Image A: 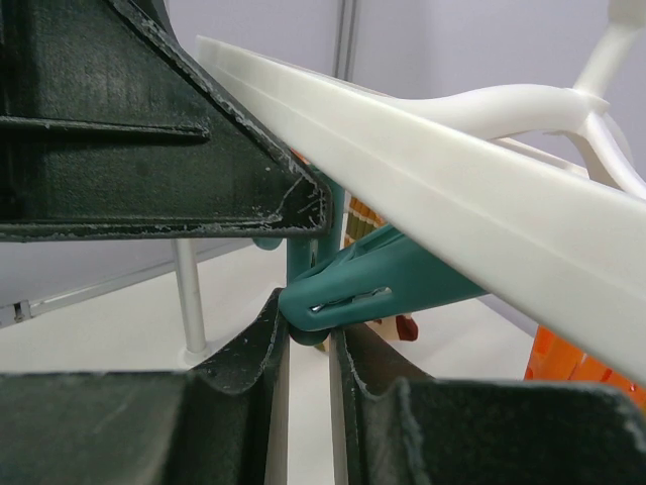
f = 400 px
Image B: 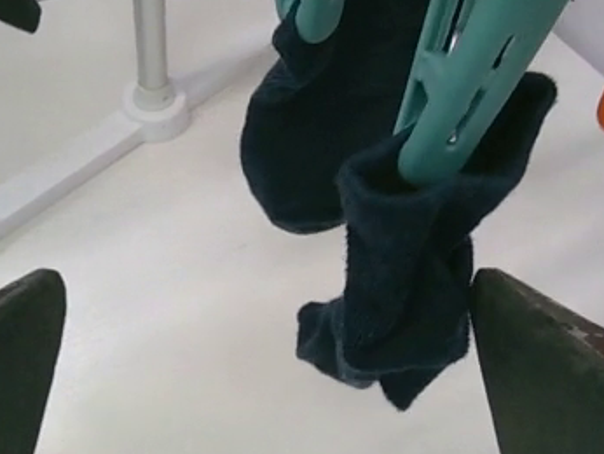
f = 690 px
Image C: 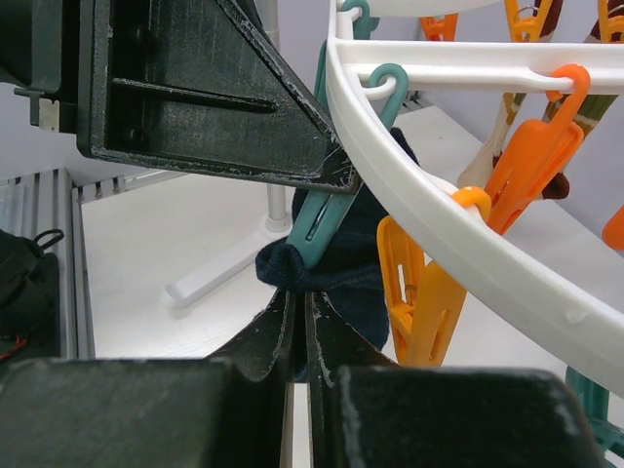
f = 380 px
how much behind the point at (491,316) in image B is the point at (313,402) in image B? 331 mm
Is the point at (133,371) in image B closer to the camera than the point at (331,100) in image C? nope
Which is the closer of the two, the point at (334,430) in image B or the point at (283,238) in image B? the point at (334,430) in image B
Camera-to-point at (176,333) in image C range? 467 mm
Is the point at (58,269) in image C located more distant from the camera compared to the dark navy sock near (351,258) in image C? yep
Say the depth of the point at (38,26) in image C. 111 mm
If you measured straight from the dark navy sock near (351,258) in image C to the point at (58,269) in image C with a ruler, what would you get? 529 mm
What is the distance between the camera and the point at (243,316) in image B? 500 mm
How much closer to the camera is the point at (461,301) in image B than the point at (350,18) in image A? 621 mm
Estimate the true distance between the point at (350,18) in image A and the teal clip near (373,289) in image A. 806 mm
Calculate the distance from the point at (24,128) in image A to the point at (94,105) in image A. 15 mm
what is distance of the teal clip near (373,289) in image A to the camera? 92 mm
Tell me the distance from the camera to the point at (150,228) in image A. 90 mm
